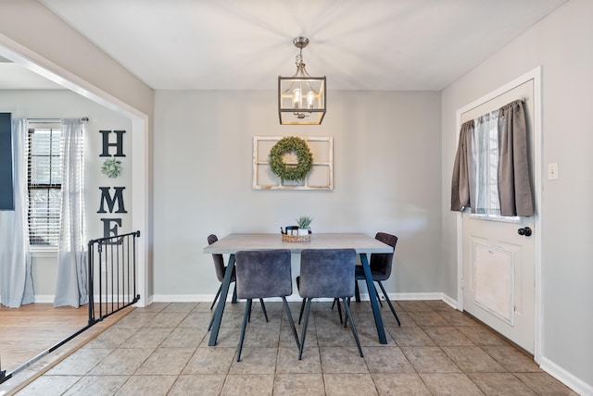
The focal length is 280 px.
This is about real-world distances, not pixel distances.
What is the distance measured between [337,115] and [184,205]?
2.28m

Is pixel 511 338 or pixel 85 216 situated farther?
pixel 85 216

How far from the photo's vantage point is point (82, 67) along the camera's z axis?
7.87 feet

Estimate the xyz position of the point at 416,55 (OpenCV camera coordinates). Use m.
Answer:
(1.18, -1.40, 2.73)

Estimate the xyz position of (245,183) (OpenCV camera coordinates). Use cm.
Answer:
(-66, -18, 355)

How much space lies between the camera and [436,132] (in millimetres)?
3600

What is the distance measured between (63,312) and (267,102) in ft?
11.4

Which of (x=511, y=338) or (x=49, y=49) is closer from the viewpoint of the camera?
(x=49, y=49)

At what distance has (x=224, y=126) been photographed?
3559 millimetres

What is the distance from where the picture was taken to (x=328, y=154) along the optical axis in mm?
3551

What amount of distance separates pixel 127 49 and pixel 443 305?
4392 millimetres

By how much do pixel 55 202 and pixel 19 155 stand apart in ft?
2.20

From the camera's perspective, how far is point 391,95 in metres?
3.59

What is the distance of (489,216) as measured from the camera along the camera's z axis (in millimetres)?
2680

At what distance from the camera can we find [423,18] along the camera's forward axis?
85.4 inches

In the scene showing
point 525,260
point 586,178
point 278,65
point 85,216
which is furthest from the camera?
point 85,216

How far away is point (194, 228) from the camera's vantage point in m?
3.55

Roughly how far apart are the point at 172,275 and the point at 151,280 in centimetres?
26

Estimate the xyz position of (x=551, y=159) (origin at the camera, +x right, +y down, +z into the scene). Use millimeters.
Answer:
(1890, -285, 2053)

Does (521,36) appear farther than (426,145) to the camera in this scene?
No

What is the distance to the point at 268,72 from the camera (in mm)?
3082

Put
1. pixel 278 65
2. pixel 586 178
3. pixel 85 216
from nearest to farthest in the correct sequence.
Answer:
1. pixel 586 178
2. pixel 278 65
3. pixel 85 216

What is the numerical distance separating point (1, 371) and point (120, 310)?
1.32 metres
